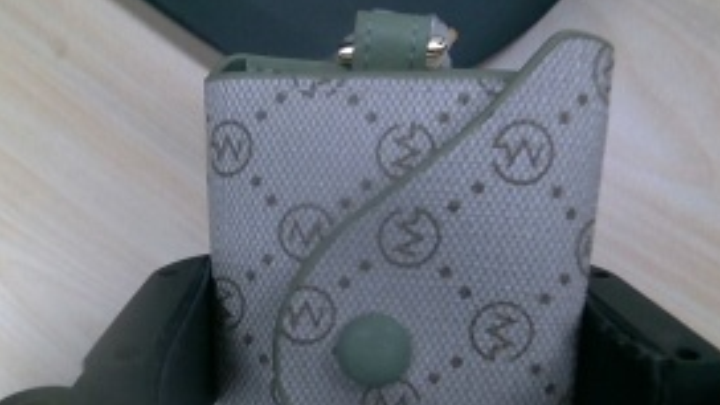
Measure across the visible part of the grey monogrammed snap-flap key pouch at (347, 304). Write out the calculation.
Real size ~ 4.9 cm
Edges: (219, 302), (579, 308)
Size in the image = sqrt((579 - 219)**2 + (308 - 302)**2) = 360 px
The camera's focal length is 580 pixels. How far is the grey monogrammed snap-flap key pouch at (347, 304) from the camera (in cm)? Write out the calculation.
Depth = focal length * real size / size in the image = 580 * 4.9 / 360 = 7.9 cm
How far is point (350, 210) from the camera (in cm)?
7.5
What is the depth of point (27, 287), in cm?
21.4
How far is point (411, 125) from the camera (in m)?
0.073
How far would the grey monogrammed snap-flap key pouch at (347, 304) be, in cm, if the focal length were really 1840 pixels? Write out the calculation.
Depth = focal length * real size / size in the image = 1840 * 4.9 / 360 = 25.0 cm
